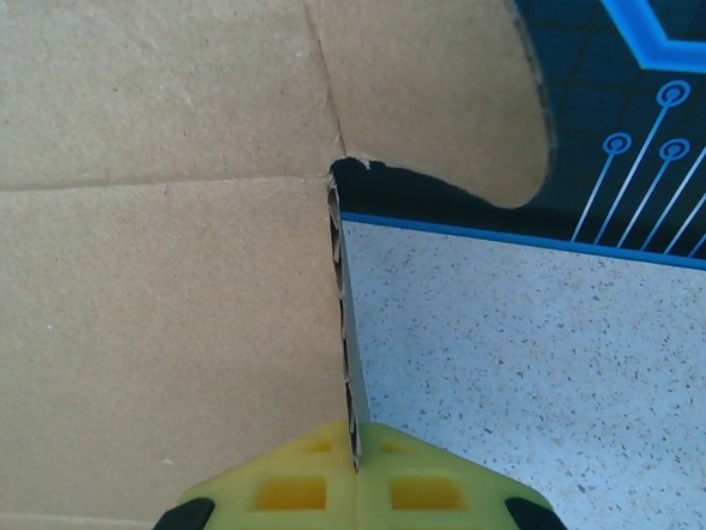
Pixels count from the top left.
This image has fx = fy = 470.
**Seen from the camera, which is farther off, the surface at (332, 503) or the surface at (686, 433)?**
surface at (686, 433)

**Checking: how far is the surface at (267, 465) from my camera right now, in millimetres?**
72

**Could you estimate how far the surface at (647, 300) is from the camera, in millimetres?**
342

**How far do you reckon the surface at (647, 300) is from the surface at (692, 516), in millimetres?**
147

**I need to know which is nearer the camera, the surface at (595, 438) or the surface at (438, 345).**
surface at (595, 438)

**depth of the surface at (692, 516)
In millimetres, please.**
251

